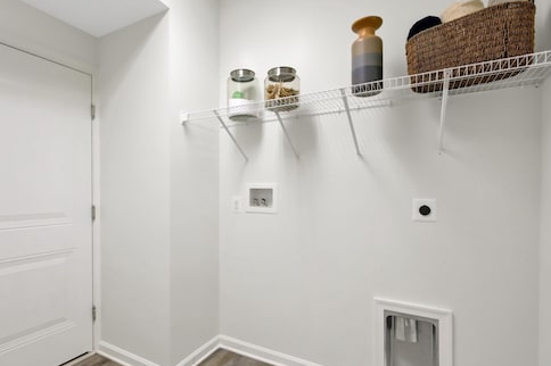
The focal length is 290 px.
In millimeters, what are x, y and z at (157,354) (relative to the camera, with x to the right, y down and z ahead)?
(-731, 1058, 1712)

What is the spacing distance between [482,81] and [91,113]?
88.6 inches

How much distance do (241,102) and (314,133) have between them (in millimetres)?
478

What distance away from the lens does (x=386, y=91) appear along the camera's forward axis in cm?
158

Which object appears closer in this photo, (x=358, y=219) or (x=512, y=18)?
(x=512, y=18)

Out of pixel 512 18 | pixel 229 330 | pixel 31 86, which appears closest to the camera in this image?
pixel 512 18

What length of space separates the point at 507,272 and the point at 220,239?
1.62m

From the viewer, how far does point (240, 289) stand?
6.64 ft

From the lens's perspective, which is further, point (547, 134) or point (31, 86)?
point (31, 86)

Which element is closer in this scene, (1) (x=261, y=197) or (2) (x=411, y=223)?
(2) (x=411, y=223)

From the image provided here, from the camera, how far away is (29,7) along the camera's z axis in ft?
5.45

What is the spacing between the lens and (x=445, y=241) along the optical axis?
1499mm

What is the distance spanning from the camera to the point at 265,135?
1.96 m

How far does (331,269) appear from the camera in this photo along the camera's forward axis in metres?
1.74

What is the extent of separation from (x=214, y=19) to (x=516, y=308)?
2427 mm

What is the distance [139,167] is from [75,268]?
0.82m

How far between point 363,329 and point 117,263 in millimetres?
1614

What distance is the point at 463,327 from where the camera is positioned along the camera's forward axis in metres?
1.46

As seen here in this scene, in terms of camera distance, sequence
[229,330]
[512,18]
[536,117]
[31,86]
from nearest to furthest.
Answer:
[512,18]
[536,117]
[31,86]
[229,330]

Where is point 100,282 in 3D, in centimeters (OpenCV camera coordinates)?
(-126, 72, 198)

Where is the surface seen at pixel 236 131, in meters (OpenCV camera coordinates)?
(-0.28, -0.36, 2.05)

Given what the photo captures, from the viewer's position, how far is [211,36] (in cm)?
210

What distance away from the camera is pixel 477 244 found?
4.74 ft
